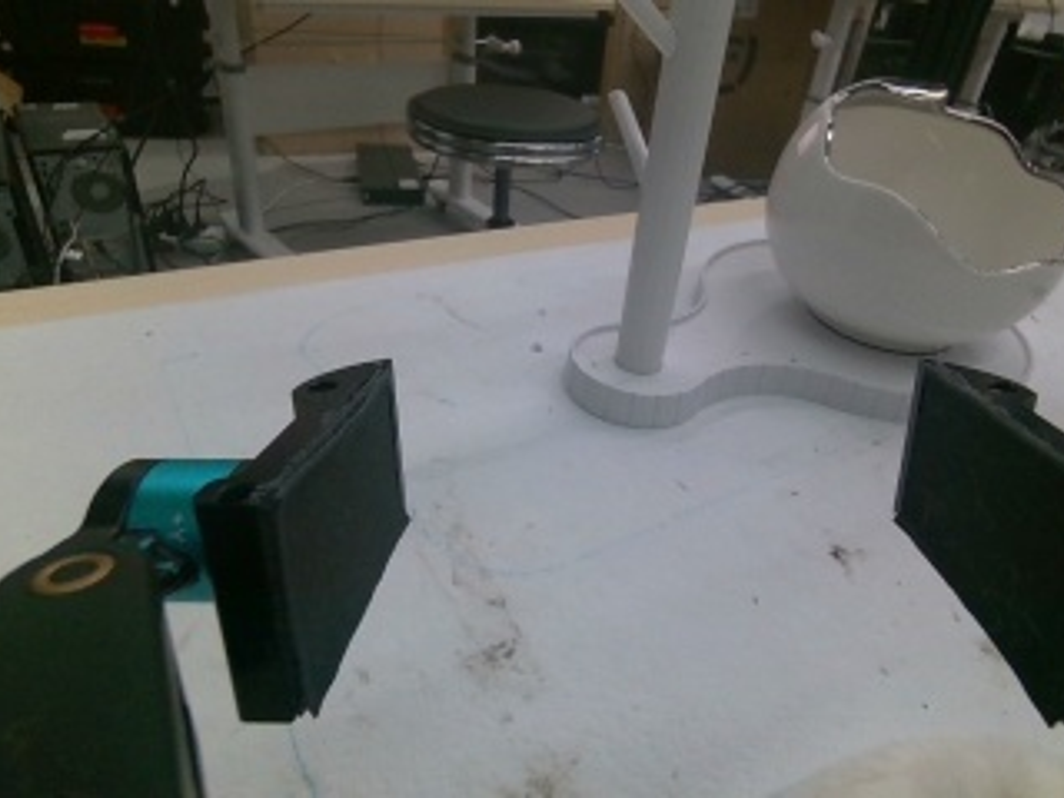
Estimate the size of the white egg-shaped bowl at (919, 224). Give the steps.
Physical size ≈ 12.5 cm
Opposite edges: (791, 143), (1035, 306)
Size in the image = √((1035 - 791)² + (306 - 143)²) = 293 px
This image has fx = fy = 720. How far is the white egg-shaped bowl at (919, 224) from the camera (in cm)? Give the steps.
Depth = focal length · physical size / size in the image = 720 · 12.5 / 293 = 30.7 cm
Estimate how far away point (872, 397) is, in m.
0.31
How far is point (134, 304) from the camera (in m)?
0.32
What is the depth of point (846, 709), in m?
0.20
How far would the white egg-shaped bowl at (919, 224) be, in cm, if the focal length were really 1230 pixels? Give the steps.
Depth = focal length · physical size / size in the image = 1230 · 12.5 / 293 = 52.5 cm
